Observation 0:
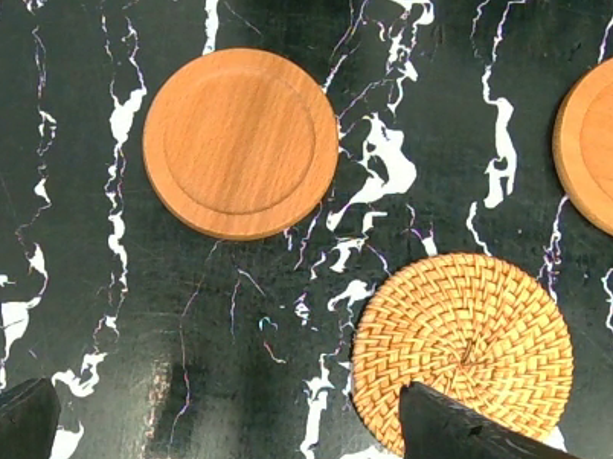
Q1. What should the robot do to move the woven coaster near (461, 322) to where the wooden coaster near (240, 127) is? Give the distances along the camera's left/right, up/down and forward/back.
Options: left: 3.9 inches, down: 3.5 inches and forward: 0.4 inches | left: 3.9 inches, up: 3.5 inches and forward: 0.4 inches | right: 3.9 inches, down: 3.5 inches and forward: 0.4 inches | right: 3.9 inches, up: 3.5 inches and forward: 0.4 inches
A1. left: 3.9 inches, up: 3.5 inches and forward: 0.4 inches

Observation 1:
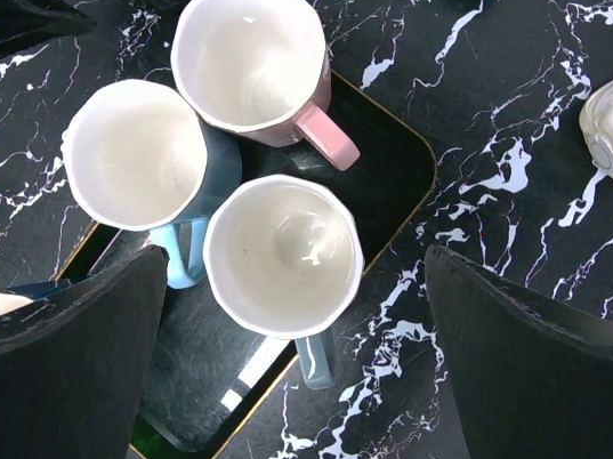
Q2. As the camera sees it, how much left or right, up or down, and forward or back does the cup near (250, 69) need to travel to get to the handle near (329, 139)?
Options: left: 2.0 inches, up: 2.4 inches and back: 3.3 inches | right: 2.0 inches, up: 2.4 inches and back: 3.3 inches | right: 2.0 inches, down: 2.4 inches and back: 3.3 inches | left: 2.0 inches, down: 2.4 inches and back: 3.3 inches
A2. right: 2.0 inches, down: 2.4 inches and back: 3.3 inches

